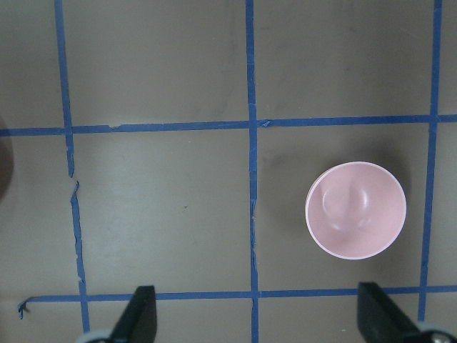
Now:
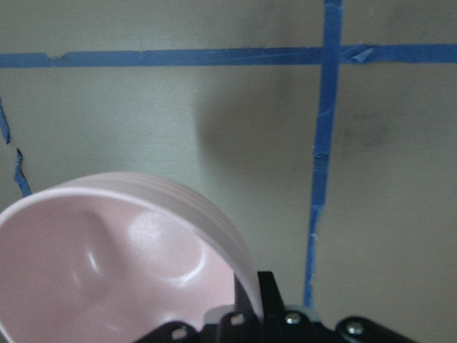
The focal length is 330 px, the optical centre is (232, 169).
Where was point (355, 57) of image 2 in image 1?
[263, 124]
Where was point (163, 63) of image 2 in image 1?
[174, 129]
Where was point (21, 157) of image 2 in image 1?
[78, 185]
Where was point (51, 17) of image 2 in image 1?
[115, 107]
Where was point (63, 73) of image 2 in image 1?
[117, 135]
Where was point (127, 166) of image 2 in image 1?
[148, 186]
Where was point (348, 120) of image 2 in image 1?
[263, 153]
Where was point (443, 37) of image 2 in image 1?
[297, 116]
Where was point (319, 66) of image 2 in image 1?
[248, 128]
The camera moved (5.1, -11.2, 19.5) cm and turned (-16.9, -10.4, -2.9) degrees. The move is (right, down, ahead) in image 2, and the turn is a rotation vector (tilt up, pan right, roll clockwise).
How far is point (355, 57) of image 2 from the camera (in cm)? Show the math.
In image 1: (263, 124)
Lens distortion: small
Corrected for the turn = (263, 124) rotated by (16.9, 10.4, 2.9) degrees = (337, 17)
Parallax in y = 17 − 57 = -40 px
Pixels from centre = 17 − 169 = -152 px
Depth = (focal length × move down − pixels from centre × move ahead) ÷ parallax = (330 × (-11.2) − (-152) × 19.5) ÷ (-40) = (-3696 − (-2964)) ÷ (-40) = -732 ÷ (-40) = 18.3 cm
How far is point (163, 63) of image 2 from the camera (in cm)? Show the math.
In image 1: (174, 129)
Lens distortion: small
Corrected for the turn = (174, 129) rotated by (16.9, 10.4, 2.9) degrees = (237, 23)
Parallax in x = 237 − 163 = 74 px
Pixels from centre = 237 − 232 = 5 px
Depth = (focal length × move right − pixels from centre × move ahead) ÷ parallax = (330 × 5.1 − 5 × 19.5) ÷ 74 = (1683 − 97.5) ÷ 74 = 1585.5 ÷ 74 = 21.4 cm
